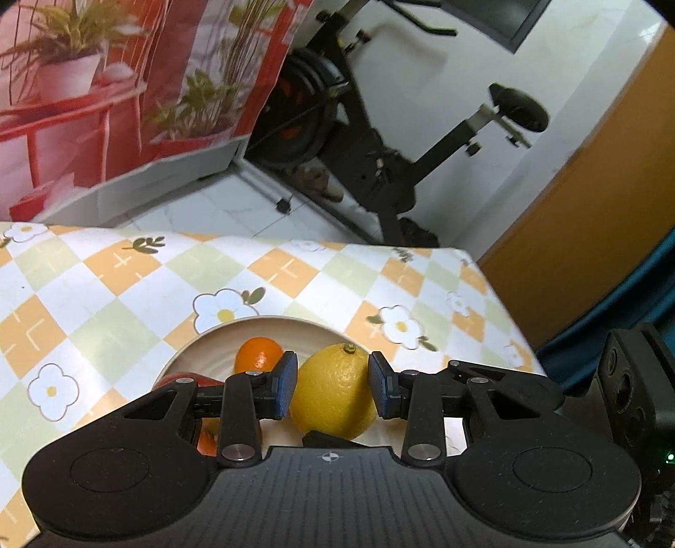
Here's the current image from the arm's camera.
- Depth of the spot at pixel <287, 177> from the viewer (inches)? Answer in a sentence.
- From the lens, the spot at pixel <287, 177> is about 49.3 in away.
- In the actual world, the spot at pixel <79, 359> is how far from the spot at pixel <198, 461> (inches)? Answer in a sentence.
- The 3D distance between the spot at pixel <79, 359> and the spot at pixel <198, 461> comes to 7.4 in.
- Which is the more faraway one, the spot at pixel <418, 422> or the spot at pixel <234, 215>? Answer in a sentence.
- Of the spot at pixel <418, 422> and the spot at pixel <234, 215>, the one with the larger depth is the spot at pixel <234, 215>.
